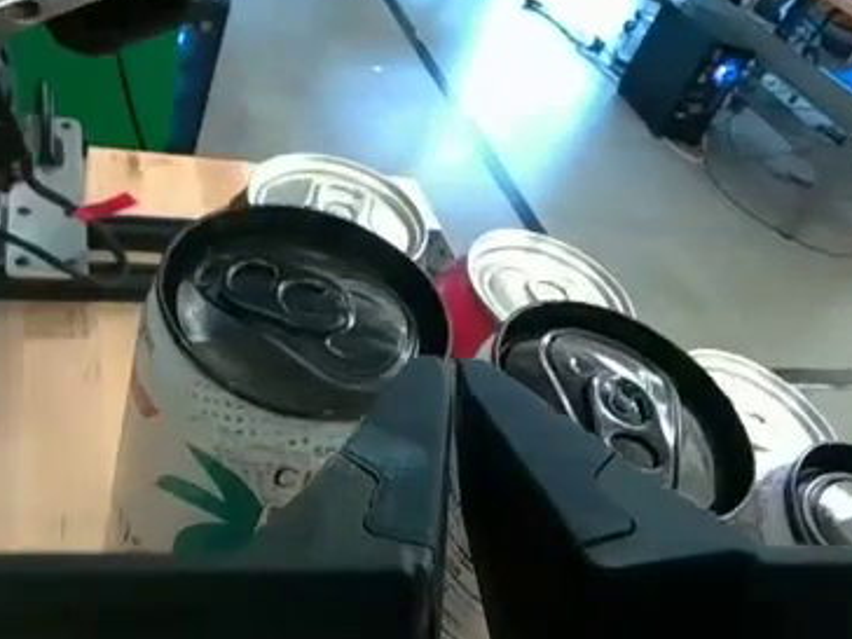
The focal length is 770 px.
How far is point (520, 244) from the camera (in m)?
0.24
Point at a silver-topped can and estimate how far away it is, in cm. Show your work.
Location: (317, 181)
Endpoints: (255, 167), (424, 224)
Size in the image = sqrt((424 - 255)**2 + (224 - 167)**2) = 178 px
Physical size ~ 5.3 cm
Distance from the camera = focal length * physical size / size in the image = 770 * 5.3 / 178 = 22.9 cm
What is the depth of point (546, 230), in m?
2.45
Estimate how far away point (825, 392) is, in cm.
221.7
